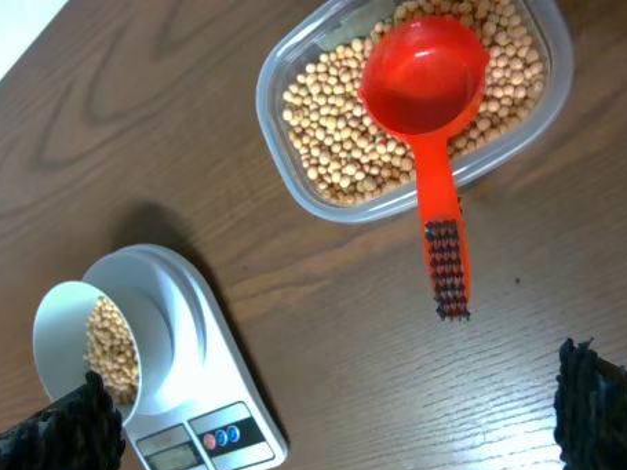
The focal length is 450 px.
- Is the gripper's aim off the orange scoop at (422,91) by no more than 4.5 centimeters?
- Nope.
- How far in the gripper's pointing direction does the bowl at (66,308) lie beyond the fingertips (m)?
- 0.238 meters.
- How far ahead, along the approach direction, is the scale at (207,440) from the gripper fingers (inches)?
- 8.1 inches.
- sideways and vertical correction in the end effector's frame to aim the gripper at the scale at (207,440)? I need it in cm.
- Left by 9.9 centimeters and down by 24.0 centimeters.
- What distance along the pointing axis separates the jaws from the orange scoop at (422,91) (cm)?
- 18.2 centimeters.
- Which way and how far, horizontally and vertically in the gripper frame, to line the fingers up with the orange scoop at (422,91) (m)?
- Right by 0.053 meters and up by 0.047 meters.
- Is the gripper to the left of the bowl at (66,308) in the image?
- Nope.
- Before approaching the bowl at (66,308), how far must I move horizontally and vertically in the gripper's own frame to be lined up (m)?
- Left by 0.211 meters and down by 0.127 meters.
